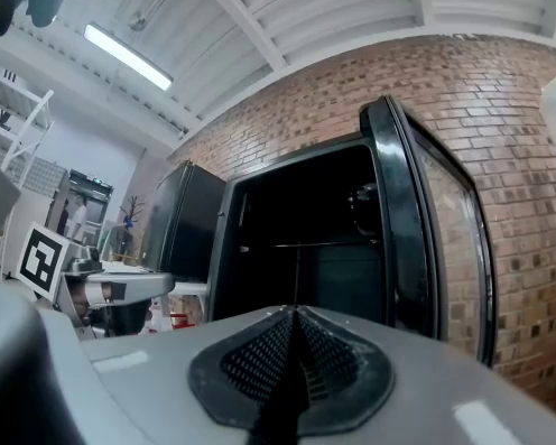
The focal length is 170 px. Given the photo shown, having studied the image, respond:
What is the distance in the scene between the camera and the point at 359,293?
17.13 inches

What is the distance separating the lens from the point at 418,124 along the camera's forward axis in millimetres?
182

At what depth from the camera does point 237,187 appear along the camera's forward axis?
0.408 metres

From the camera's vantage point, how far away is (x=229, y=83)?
174.5 centimetres

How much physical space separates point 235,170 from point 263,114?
1.663 ft

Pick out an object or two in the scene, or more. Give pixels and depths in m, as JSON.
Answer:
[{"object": "shelf", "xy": [298, 242], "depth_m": 0.597}]

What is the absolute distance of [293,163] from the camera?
0.311 meters

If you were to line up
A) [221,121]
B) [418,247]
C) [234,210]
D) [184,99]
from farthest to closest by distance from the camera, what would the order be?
[184,99] → [221,121] → [234,210] → [418,247]

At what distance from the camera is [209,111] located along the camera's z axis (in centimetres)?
217.4

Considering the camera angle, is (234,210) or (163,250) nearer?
(234,210)

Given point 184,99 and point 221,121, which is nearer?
point 221,121

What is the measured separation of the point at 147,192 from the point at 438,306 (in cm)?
349.8

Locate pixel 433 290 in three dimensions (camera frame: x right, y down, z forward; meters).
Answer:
(0.123, 0.056, 0.097)

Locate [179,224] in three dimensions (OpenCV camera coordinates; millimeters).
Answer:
(-373, 8, 606)

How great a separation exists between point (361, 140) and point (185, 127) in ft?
10.011

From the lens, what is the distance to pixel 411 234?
0.410 ft

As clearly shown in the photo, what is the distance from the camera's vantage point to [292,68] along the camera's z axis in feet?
4.106

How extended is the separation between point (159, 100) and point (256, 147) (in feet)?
7.198
